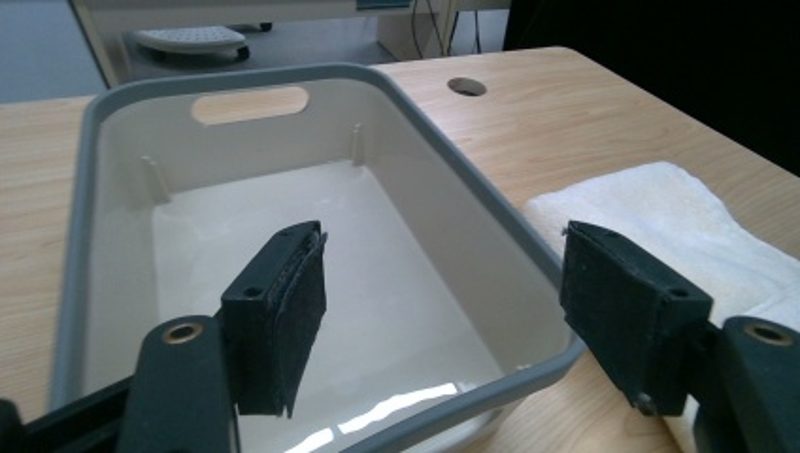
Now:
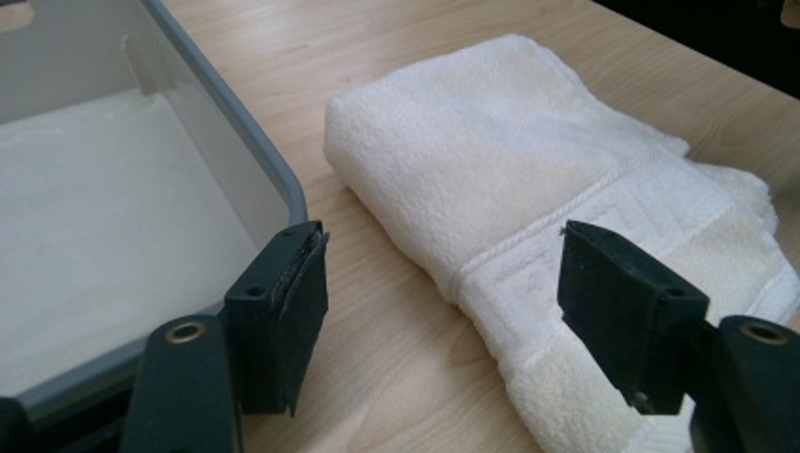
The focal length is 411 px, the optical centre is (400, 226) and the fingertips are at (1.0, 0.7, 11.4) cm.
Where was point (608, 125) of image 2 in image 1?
[755, 252]
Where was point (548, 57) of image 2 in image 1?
[697, 186]
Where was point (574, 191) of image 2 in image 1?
[744, 307]
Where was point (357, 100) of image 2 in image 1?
[554, 205]
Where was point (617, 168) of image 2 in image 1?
[778, 294]
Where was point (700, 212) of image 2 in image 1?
out of view
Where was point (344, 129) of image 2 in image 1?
[543, 226]
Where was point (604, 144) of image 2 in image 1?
[758, 269]
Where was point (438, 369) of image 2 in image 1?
[617, 435]
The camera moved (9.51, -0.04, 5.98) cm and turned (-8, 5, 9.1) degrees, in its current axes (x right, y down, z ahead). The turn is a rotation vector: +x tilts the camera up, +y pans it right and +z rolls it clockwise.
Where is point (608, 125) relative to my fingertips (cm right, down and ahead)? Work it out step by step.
In image 1: (755, 252)
Lens distortion: small
Corrected for the turn = (755, 252) rotated by (8, -5, -9.1) degrees = (695, 144)
Shift in x = 695 - 608 = 87 px
Pixels from centre = 695 - 400 = 295 px
Depth = (focal length × move right - pixels from centre × move ahead) / shift = (411 × 9.51 - 295 × 5.98) / 87 = (3908.61 - 1764.1) / 87 = 2144.51 / 87 = 24.6 cm
Right of the camera = (x - centre x) × depth / focal length = (608 - 400) × 24.6 / 411 = 12.4 cm
Down from the camera = (y - centre y) × depth / focal length = (125 - 226) × 24.6 / 411 = -6.0 cm
Offset = (right, down, depth) - fingertips = (12.4, -6.0, 24.6) - (1.0, 0.7, 11.4) = (11.4, -6.7, 13.2) cm
If I closed now, would that point be between the fingertips? no
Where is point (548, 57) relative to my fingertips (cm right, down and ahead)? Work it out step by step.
In image 1: (697, 186)
Lens distortion: small
Corrected for the turn = (697, 186) rotated by (8, -5, -9.1) degrees = (640, 88)
Shift in x = 640 - 548 = 92 px
Pixels from centre = 640 - 400 = 240 px
Depth = (focal length × move right - pixels from centre × move ahead) / shift = (411 × 9.51 - 240 × 5.98) / 92 = (3908.61 - 1435.2) / 92 = 2473.41 / 92 = 26.9 cm
Right of the camera = (x - centre x) × depth / focal length = (548 - 400) × 26.9 / 411 = 9.7 cm
Down from the camera = (y - centre y) × depth / focal length = (57 - 226) × 26.9 / 411 = -11.1 cm
Offset = (right, down, depth) - fingertips = (9.7, -11.1, 26.9) - (1.0, 0.7, 11.4) = (8.7, -11.8, 15.5) cm
If I closed now, would that point be between the fingertips? no
